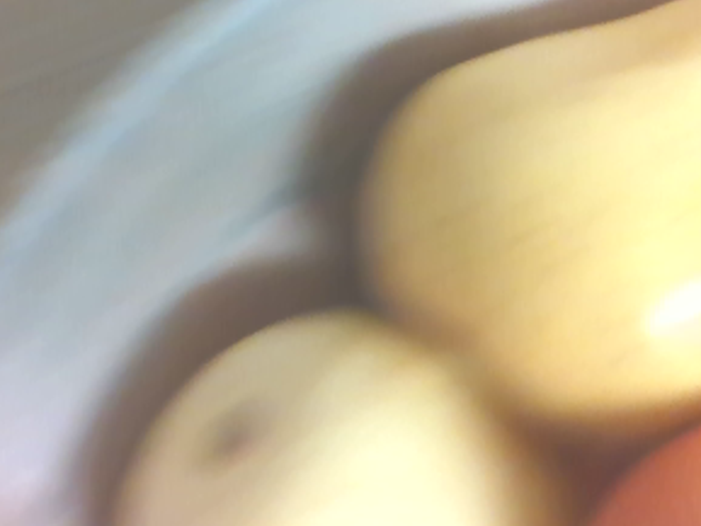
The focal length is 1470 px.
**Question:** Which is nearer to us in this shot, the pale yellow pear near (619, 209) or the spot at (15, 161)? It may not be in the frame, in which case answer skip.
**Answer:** pale yellow pear near (619, 209)

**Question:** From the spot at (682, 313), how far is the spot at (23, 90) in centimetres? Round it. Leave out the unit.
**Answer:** 14

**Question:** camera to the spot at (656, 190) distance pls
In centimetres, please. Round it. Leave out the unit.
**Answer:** 22

